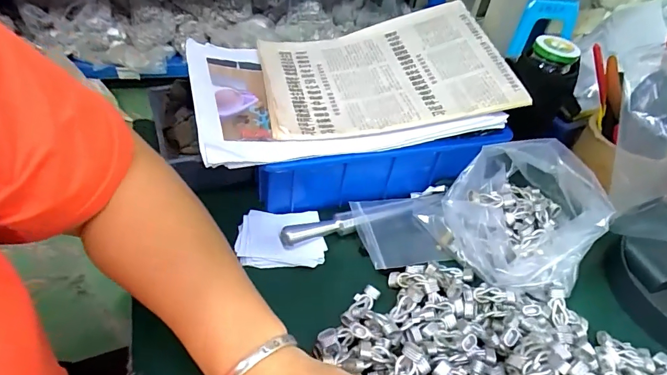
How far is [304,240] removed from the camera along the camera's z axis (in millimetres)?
415

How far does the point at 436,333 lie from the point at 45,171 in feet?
0.969

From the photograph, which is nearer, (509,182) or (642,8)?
(509,182)

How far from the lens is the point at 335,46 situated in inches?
21.82

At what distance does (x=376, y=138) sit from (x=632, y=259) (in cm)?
30.6

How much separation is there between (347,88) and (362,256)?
7.53 inches

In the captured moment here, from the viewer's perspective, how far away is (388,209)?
459 millimetres

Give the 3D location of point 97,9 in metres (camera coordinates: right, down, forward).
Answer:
(-1.148, -0.867, 2.044)

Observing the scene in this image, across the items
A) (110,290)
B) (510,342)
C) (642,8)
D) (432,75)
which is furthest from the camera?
(110,290)

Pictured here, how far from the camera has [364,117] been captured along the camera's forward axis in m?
0.444

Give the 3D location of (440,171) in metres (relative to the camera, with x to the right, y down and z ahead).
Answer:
(0.124, -0.019, 0.480)

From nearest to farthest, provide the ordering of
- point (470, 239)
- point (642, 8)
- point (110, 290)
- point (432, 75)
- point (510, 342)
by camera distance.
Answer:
point (510, 342)
point (470, 239)
point (432, 75)
point (642, 8)
point (110, 290)

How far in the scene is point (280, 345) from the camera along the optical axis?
260 millimetres

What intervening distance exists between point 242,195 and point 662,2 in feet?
1.878

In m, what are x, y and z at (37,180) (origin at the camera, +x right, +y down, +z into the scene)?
(-0.160, -0.004, 0.227)

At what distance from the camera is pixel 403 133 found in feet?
1.387

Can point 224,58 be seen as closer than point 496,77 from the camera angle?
No

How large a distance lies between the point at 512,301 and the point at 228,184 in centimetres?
31.5

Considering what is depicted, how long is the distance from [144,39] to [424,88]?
2.083m

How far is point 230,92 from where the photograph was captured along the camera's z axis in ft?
1.501

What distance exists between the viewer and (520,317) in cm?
35.4

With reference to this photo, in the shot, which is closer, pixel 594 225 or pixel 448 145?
pixel 594 225

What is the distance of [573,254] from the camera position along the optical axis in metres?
0.383
